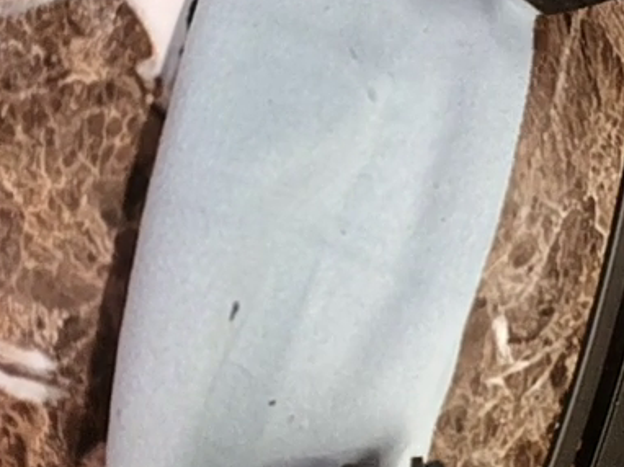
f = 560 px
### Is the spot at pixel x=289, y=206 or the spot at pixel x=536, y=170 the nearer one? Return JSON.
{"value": "spot at pixel x=289, y=206"}

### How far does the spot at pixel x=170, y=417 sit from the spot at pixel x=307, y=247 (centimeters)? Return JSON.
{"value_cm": 3.6}

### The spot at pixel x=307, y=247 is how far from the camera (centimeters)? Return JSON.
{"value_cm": 9.5}

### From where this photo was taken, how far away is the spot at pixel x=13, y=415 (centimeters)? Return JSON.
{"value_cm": 8.2}

